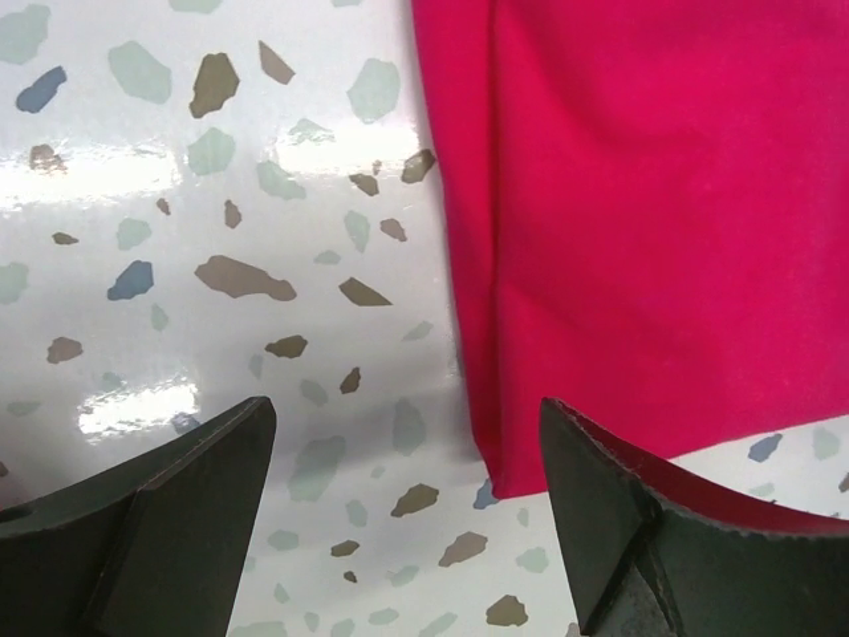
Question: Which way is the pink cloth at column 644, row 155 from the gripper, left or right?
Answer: Right

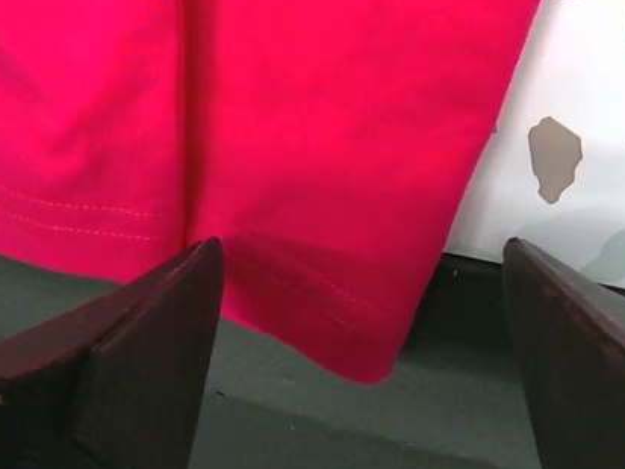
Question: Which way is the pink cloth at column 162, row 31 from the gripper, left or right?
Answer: Left

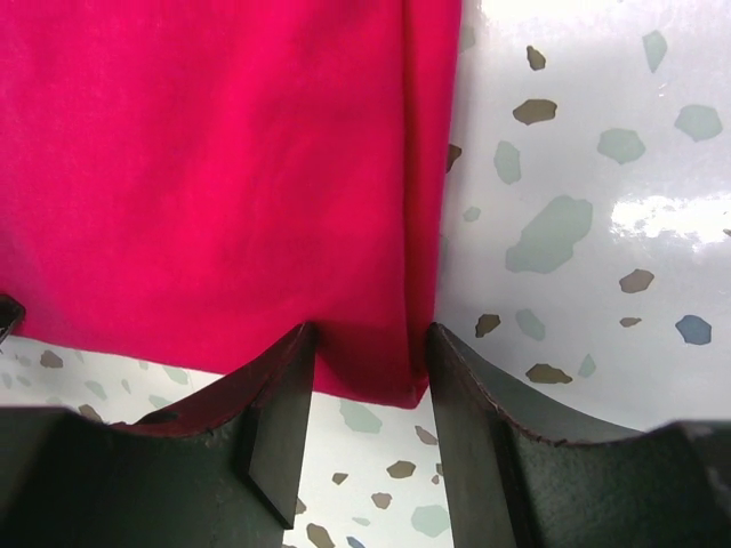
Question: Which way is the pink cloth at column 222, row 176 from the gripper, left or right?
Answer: Left

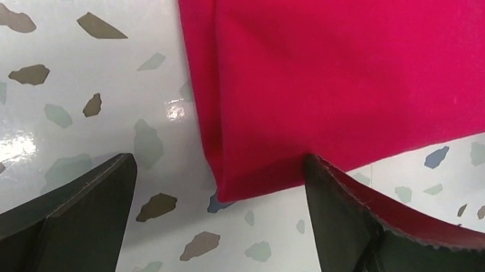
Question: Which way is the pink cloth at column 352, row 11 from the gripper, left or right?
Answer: Right

